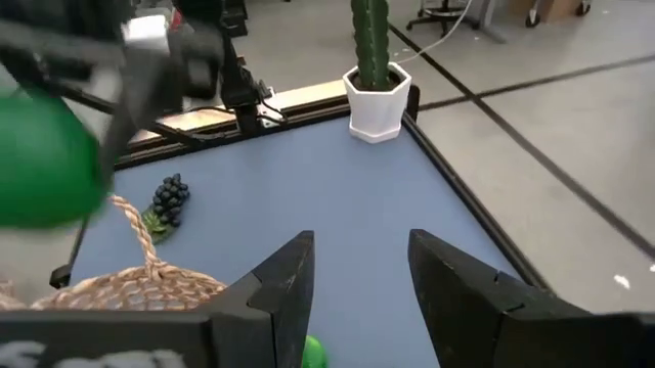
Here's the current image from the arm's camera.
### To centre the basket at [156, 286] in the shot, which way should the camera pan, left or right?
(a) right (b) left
b

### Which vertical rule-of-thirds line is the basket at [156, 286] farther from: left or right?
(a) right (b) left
a

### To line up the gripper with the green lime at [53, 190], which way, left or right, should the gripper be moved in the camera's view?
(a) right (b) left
b

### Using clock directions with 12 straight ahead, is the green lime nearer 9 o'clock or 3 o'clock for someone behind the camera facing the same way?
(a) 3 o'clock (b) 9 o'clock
b

